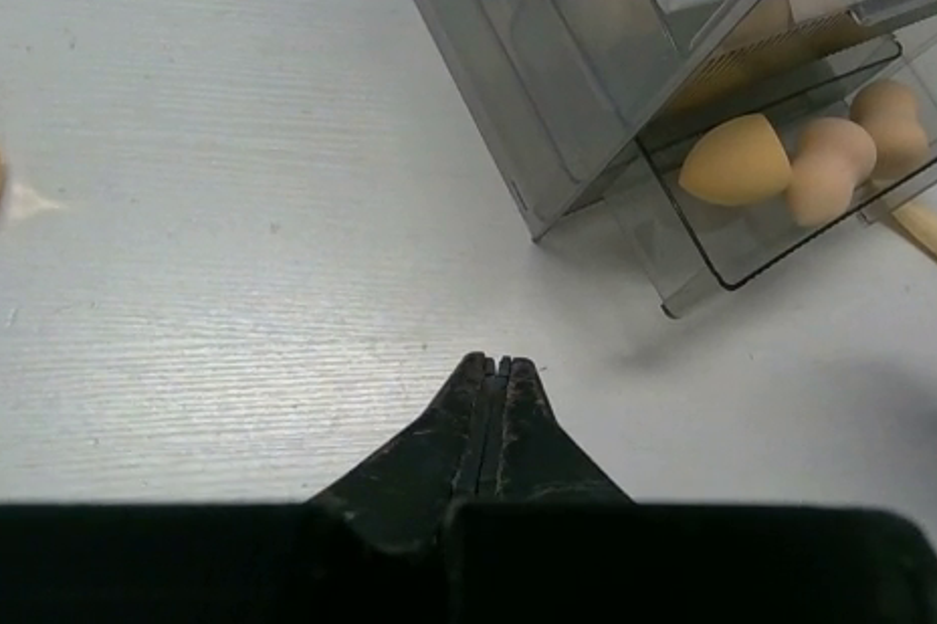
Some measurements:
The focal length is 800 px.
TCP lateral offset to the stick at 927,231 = right: 250 millimeters
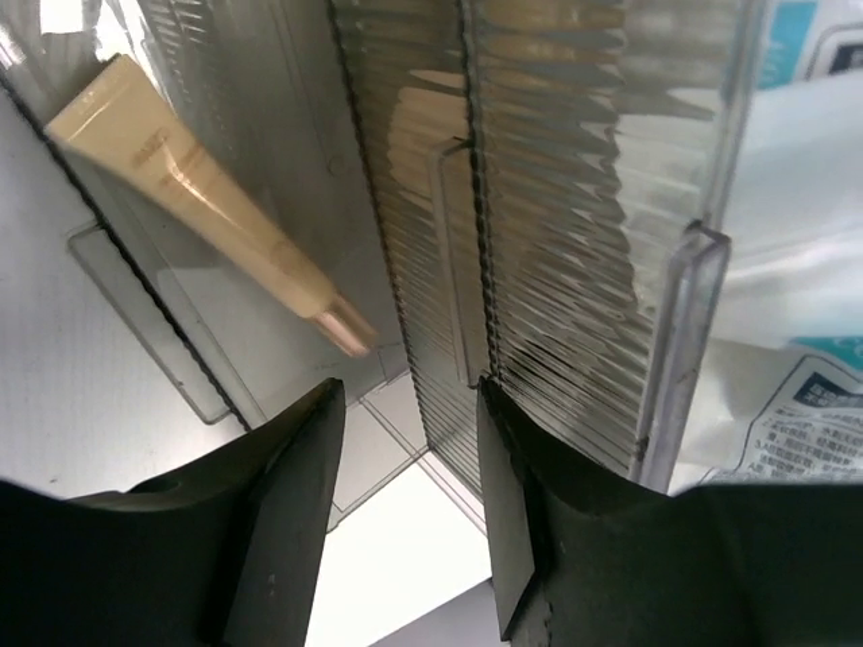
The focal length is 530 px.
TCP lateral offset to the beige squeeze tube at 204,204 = left: 61 millimeters
